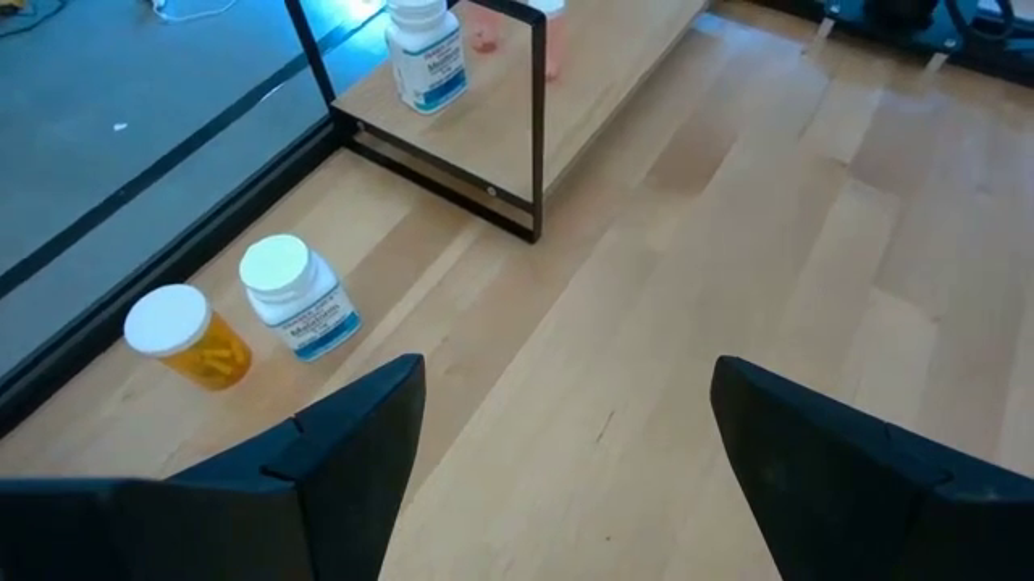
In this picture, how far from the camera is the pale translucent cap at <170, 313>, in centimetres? 29.6 centimetres
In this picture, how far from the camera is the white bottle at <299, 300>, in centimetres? 30.5 centimetres
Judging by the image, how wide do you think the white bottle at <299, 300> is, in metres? 0.049 metres
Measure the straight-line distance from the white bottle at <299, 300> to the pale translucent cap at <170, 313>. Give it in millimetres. 72 millimetres
